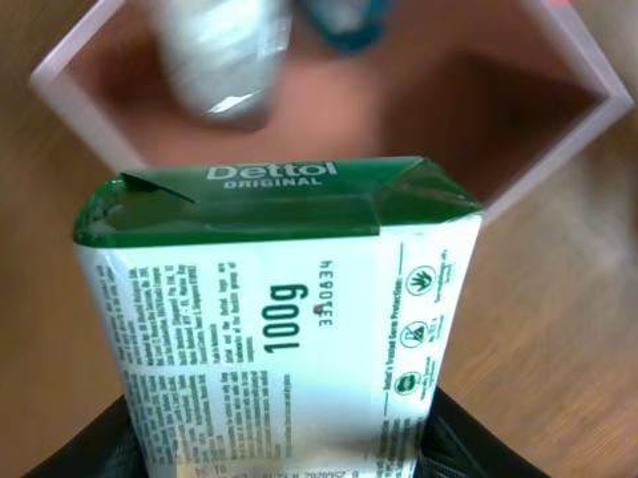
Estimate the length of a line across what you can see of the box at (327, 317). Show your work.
True size ≈ 4.9 cm
Edge pixels: (103, 317), (452, 317)
Size in the image = 452 − 103 = 349 px
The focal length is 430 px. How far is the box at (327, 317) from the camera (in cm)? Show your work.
Distance from the camera = focal length × true size / size in the image = 430 × 4.9 / 349 = 6.0 cm
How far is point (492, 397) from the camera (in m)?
0.318
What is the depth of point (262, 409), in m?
0.067
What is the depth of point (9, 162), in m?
0.299
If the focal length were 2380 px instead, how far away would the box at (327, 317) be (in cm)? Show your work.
Distance from the camera = focal length × true size / size in the image = 2380 × 4.9 / 349 = 33.4 cm
